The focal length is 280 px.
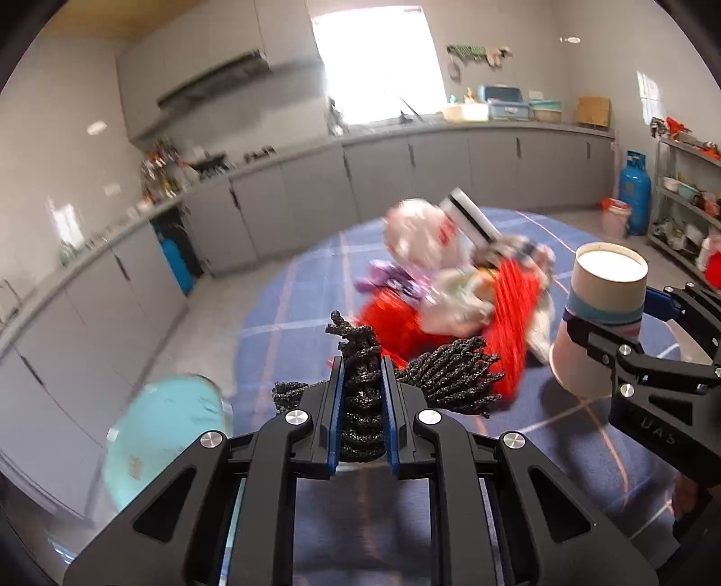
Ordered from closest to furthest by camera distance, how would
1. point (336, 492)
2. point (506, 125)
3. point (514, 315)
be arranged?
point (336, 492)
point (514, 315)
point (506, 125)

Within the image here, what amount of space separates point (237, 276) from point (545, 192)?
8.404 feet

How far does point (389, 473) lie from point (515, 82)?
2.929 metres

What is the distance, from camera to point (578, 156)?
1.573 metres

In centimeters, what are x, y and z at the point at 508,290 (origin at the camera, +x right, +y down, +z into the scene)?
(12.0, -0.6, 20.5)

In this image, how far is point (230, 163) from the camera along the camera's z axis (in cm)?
204.5

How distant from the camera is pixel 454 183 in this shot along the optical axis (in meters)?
1.755

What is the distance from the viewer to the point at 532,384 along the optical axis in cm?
19.4

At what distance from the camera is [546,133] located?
149.9 centimetres

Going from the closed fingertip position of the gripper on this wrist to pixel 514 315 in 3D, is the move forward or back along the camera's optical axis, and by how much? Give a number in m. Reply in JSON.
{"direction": "forward", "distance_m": 0.067}

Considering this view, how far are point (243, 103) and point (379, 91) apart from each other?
115.3cm

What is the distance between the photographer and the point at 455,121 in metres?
1.507

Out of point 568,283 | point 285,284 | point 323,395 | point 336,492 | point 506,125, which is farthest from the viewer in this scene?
point 506,125

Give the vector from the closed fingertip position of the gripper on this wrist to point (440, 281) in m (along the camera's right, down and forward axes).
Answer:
(0.060, -0.046, 0.074)

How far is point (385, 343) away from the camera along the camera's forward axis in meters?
0.246

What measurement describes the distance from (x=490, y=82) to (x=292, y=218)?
6.909ft

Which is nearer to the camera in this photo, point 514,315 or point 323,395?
point 323,395

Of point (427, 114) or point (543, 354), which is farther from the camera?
point (427, 114)

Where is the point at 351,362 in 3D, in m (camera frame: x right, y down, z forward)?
(-0.004, 0.027, 0.112)

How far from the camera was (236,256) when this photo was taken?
1.965m

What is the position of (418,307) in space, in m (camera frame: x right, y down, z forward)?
(0.050, 0.009, 0.241)

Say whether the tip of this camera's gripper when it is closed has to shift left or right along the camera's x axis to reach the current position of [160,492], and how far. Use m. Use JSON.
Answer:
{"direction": "left", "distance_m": 0.047}

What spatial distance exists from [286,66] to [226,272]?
1701 millimetres

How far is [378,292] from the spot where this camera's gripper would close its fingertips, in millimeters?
126

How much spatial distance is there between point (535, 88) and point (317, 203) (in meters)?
2.371

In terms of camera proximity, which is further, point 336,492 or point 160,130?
point 160,130

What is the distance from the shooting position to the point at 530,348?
0.206 metres
